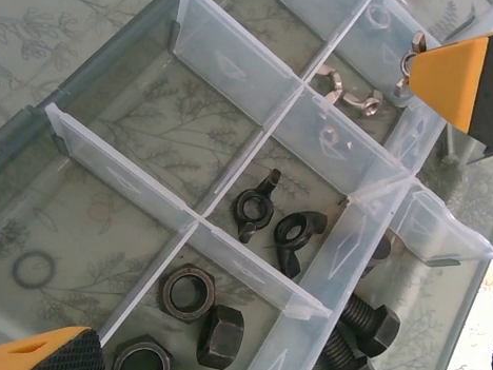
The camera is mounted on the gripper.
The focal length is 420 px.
the translucent organiser box near (233, 77) forward offset from the fingertips along the gripper's pointing direction: 5.4 inches
tool tip to the silver wing nut near (412, 56) along axis: 5.3 inches
the translucent organiser box near (233, 77) horizontal side vs hand: Left
shift to point the jaws at the silver wing nut near (412, 56): Right: 2.1 inches, up: 1.8 inches
